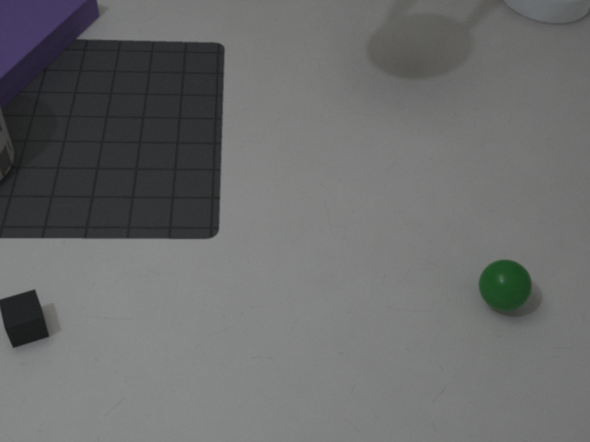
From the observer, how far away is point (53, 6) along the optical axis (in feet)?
2.51

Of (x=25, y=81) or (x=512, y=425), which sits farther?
(x=25, y=81)

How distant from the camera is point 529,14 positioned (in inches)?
33.36

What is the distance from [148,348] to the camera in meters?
0.55

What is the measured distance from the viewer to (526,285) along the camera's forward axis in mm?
565

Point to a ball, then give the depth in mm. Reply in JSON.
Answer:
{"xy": [505, 285], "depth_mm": 563}

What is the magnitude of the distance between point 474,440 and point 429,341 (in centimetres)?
8.1

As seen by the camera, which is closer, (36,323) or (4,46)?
(36,323)

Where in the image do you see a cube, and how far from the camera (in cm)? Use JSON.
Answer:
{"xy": [23, 318], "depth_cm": 53.1}

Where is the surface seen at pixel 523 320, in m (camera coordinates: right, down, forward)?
(0.177, 0.078, 0.585)

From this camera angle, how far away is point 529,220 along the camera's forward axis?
25.75 inches

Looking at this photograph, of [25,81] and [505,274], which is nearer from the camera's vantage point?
[505,274]

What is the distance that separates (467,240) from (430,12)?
0.33m

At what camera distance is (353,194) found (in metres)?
0.66

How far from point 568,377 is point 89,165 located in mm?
431

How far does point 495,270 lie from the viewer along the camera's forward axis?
0.57m

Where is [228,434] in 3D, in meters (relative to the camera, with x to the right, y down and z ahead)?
(-0.045, 0.145, 0.511)

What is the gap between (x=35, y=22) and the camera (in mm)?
746

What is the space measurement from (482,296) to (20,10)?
1.731 ft
